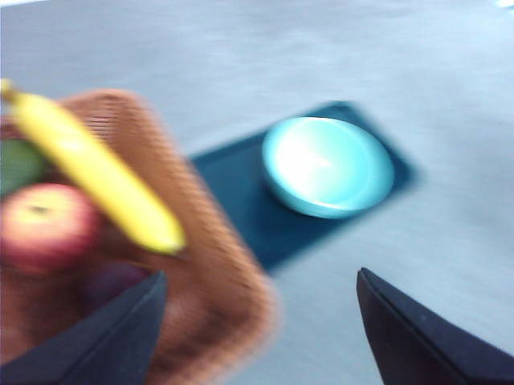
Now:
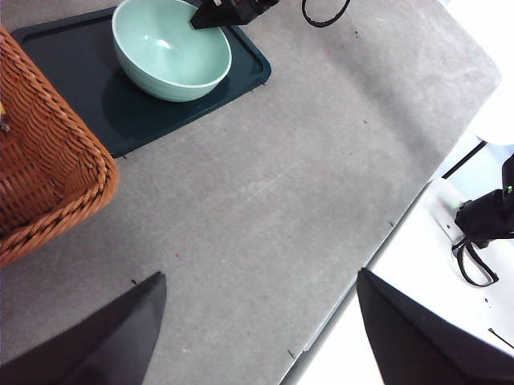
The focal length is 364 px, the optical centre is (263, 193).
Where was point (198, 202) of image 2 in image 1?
[346, 327]
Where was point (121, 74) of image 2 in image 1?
[270, 190]
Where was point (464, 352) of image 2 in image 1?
on the gripper
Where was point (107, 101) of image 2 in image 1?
[258, 218]
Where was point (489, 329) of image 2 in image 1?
out of view
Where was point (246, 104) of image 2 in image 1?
[390, 213]
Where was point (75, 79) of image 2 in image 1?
[232, 198]
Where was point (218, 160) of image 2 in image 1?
hidden
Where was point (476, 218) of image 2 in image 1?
out of view
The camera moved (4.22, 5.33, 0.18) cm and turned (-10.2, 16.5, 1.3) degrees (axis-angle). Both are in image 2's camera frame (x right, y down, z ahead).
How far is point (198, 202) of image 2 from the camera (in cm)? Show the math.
Match in image 1: (346, 327)
Lens distortion: small
Corrected for the turn = (346, 327) rotated by (10.2, -16.5, -1.3) degrees = (240, 254)
Parallax in y = 254 − 202 = 52 px
Pixels from centre = 254 − 193 = 61 px
Depth = (focal length × move down − pixels from centre × move ahead) / parallax = (364 × 5.33 − 61 × 0.18) / 52 = (1940.12 − 10.98) / 52 = 1929.14 / 52 = 37.1 cm
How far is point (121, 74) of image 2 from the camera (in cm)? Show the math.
Match in image 1: (270, 190)
Lens distortion: small
Corrected for the turn = (270, 190) rotated by (10.2, -16.5, -1.3) degrees = (161, 124)
Parallax in y = 124 − 74 = 50 px
Pixels from centre = 124 − 193 = -69 px
Depth = (focal length × move down − pixels from centre × move ahead) / parallax = (364 × 5.33 − (-69) × 0.18) / 50 = (1940.12 − (-12.42)) / 50 = 1952.54 / 50 = 39.1 cm
